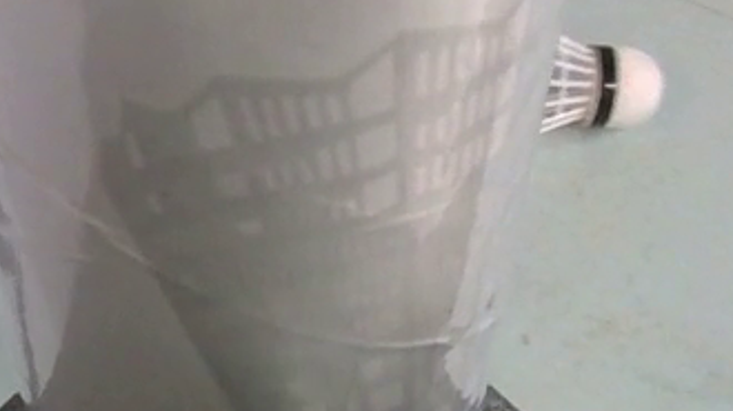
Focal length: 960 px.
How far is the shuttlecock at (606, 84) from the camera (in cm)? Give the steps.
Physical span ~ 2.6 cm
Edge pixels: (599, 127), (613, 46)
Span in the image = sqrt((613 - 599)**2 + (127 - 46)**2) = 82 px
Distance = focal length * physical span / span in the image = 960 * 2.6 / 82 = 30.4 cm
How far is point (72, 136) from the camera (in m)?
0.069
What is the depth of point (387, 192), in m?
0.074
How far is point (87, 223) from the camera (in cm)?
7.4
